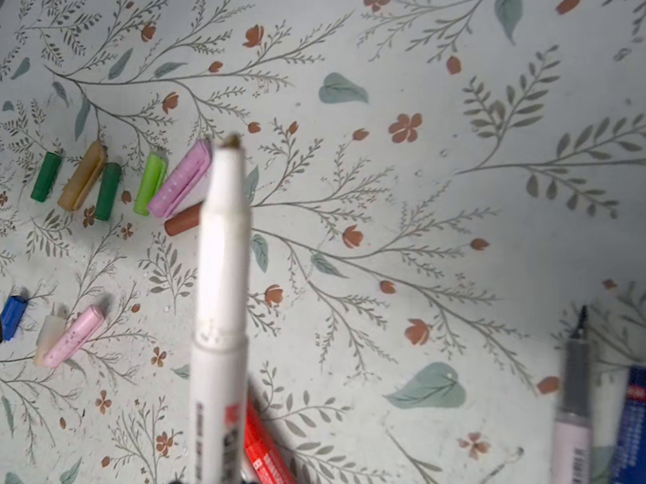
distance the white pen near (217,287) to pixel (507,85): 215 mm
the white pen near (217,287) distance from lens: 66 mm
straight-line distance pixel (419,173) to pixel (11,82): 419 mm
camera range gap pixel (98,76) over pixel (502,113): 109 mm
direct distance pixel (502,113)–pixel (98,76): 308 mm
